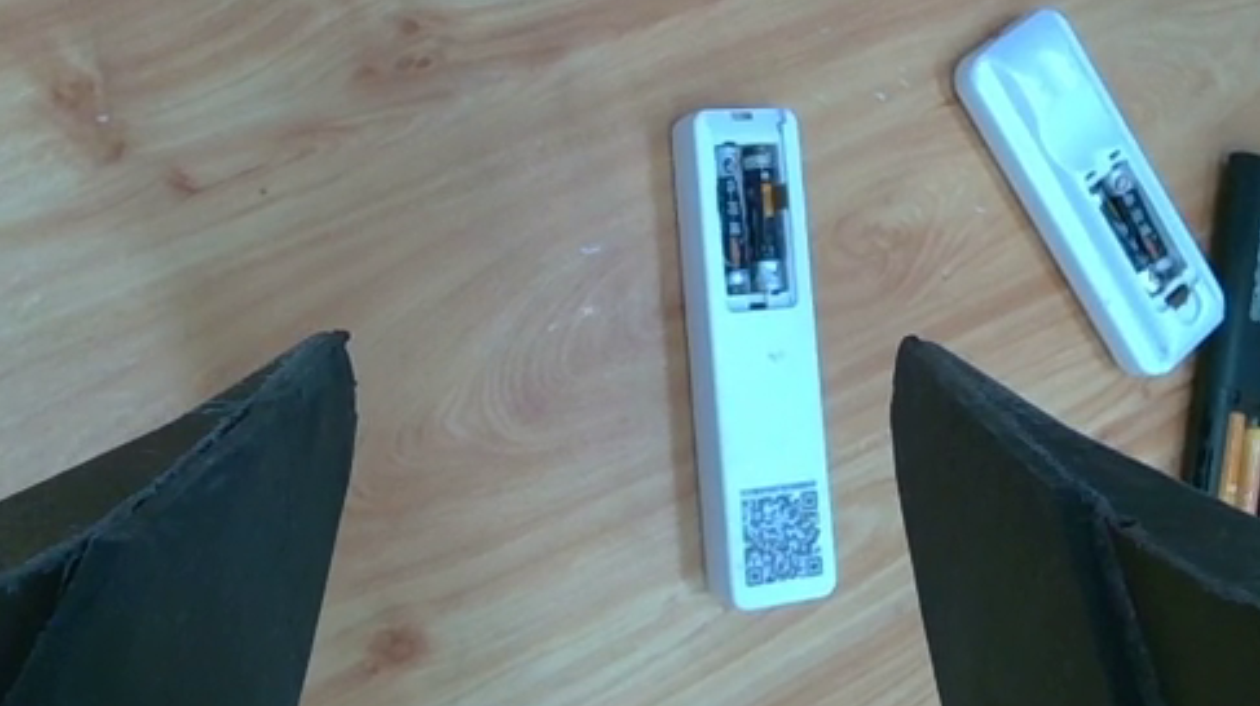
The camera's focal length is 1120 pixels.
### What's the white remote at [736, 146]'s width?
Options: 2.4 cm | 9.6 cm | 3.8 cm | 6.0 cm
3.8 cm

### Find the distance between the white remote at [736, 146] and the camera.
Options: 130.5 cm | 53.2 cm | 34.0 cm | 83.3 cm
34.0 cm

